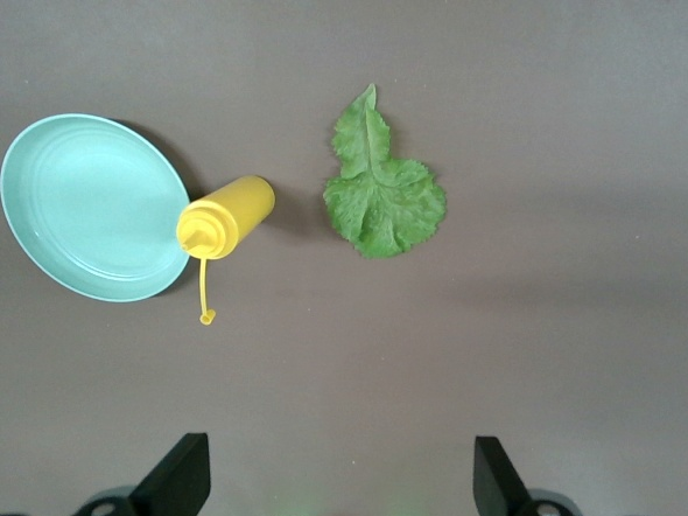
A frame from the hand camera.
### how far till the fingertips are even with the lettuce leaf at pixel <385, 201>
About 315 mm along the axis.

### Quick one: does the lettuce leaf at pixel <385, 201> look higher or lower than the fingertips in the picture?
The lettuce leaf at pixel <385, 201> is higher in the picture.

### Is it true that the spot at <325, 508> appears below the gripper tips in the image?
Yes.

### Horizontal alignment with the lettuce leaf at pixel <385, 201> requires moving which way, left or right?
From what I can see, right.

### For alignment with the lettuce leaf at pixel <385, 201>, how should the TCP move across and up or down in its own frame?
It's 23 mm to the right and 107 mm up in the gripper's frame.

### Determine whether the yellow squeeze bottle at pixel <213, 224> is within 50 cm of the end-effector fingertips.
Yes.

